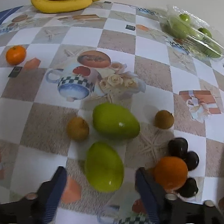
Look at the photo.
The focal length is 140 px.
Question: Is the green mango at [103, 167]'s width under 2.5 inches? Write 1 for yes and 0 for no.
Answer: 1

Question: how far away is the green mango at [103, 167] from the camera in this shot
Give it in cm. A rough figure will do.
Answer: About 13 centimeters from the camera.

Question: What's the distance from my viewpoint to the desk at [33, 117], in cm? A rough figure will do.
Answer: The depth is 17 centimeters.

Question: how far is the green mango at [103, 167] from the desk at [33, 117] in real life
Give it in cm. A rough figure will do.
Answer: 11 centimeters

